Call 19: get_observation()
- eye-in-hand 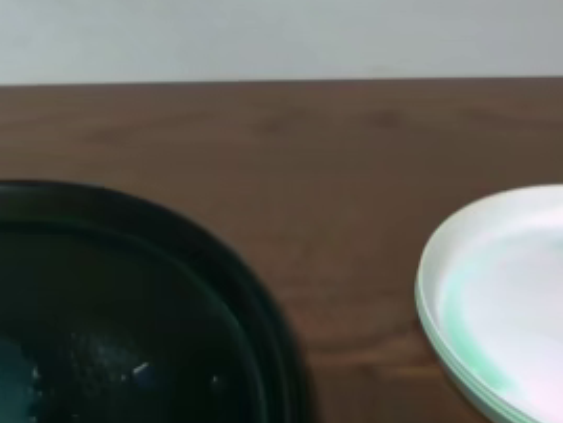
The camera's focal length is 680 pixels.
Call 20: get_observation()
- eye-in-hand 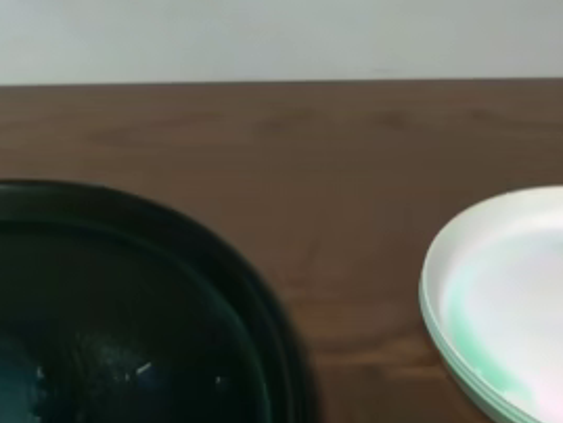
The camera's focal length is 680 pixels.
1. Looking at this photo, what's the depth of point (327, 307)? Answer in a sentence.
I'd estimate 36.2 centimeters.
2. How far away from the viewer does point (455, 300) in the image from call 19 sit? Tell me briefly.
About 35.0 centimeters.
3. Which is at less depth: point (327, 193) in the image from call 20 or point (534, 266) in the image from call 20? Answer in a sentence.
That's point (534, 266) in the image from call 20.
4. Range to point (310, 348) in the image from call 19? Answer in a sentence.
That's 33.5 centimeters.
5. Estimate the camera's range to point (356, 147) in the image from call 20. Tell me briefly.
50.4 centimeters, roughly.
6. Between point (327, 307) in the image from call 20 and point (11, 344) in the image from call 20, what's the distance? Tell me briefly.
About 16.1 centimeters.
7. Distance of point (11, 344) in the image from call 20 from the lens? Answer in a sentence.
The camera is 33.1 centimeters from point (11, 344) in the image from call 20.
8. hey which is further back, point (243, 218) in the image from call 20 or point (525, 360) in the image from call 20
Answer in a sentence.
The farther one is point (243, 218) in the image from call 20.
